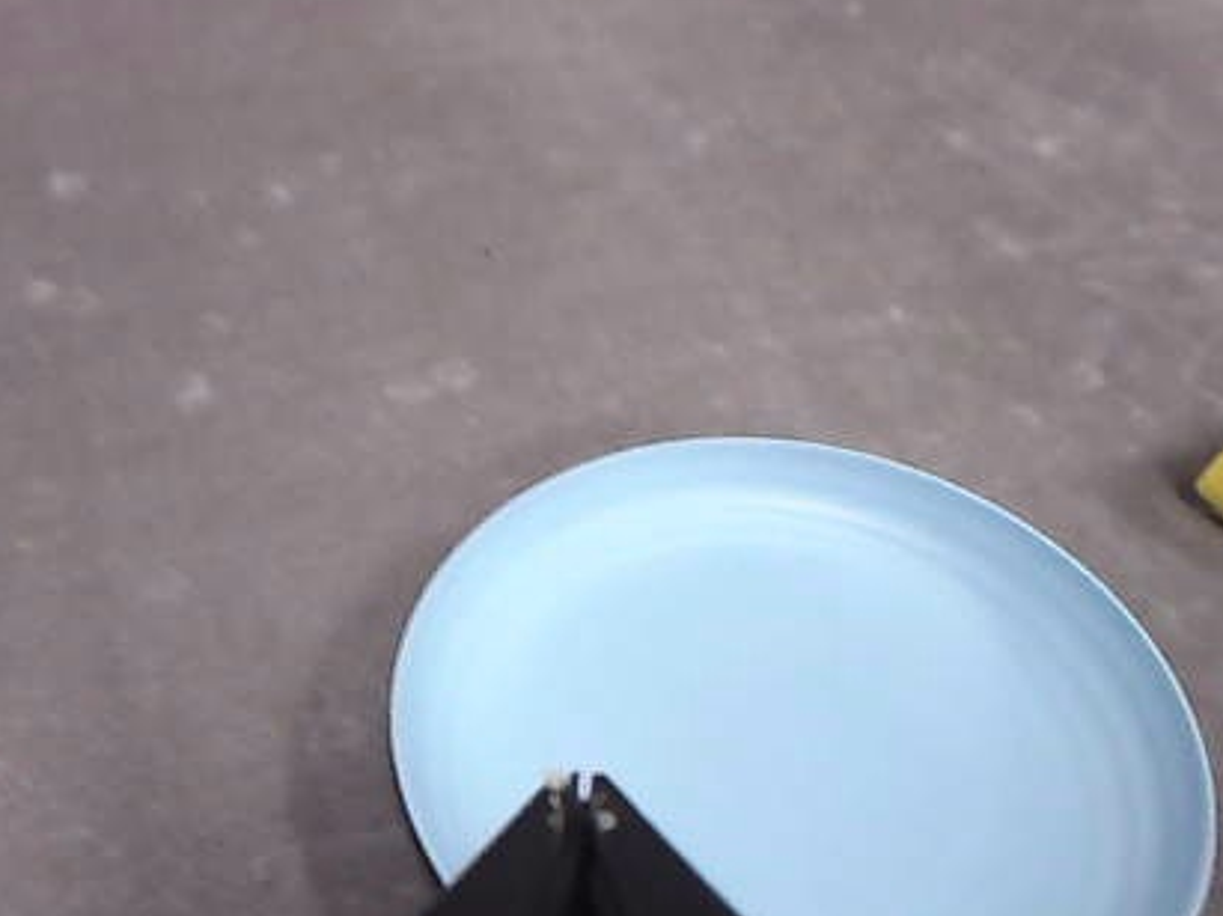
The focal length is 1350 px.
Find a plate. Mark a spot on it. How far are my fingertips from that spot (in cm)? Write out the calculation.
Where the fingertips would meet: pixel (578, 822), depth ≈ 13.3 cm
Plate: pixel (891, 718), depth ≈ 37.0 cm
Forward = object depth − fingertip depth = 37.0 − 13.3 = 23.7 cm
Right of the fingertips ≈ 8.5 cm
Down from the fingertips ≈ 1.9 cm
Distance = √(forward² + right² + down²) = √(23.7² + 8.5² + 1.9²) = 25.2 cm
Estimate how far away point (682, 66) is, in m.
0.650
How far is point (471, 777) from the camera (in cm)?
34.4
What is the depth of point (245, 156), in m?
0.565
